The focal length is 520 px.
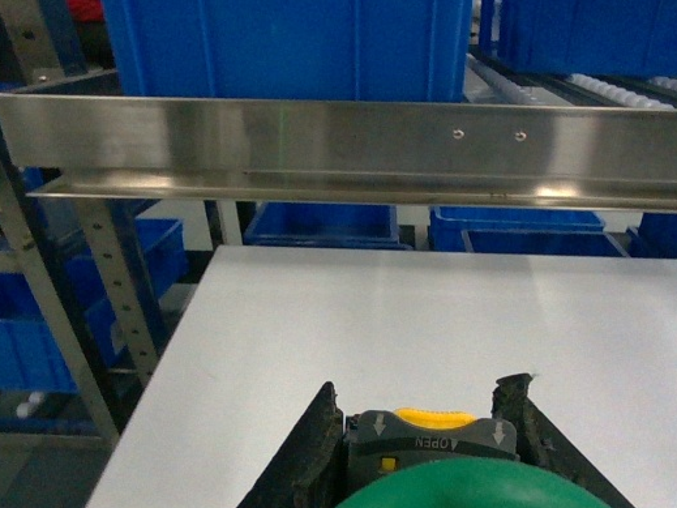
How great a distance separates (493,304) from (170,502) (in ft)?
1.106

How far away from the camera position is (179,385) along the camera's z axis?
0.450m

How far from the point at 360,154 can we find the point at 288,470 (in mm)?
444

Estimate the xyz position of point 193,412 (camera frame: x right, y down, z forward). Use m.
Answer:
(-0.116, 0.128, 0.427)

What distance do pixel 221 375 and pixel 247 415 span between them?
0.052 metres

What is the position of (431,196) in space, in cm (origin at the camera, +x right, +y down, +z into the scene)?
(9.1, -5.6, 51.5)

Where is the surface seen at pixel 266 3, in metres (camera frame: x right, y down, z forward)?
(-0.060, -0.212, 0.462)

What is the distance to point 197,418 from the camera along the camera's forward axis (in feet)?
1.383

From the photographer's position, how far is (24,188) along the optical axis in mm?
712

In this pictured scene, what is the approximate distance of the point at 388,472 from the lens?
8.2cm

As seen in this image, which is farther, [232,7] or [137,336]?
[137,336]

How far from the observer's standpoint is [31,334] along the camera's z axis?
0.992 meters

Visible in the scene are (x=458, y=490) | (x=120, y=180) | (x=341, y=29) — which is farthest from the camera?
(x=120, y=180)

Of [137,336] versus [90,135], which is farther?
[137,336]

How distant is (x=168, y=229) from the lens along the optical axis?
4.357 feet

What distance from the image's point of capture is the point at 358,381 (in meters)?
0.445

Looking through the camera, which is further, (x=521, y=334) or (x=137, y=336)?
(x=137, y=336)

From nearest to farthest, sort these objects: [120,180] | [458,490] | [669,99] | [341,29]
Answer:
[458,490] → [341,29] → [120,180] → [669,99]

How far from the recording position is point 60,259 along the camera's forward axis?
30.95 inches

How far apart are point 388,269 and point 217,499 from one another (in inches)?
11.54

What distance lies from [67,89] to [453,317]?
0.471 m

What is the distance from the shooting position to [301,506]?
0.219 feet

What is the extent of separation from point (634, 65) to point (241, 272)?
785 mm
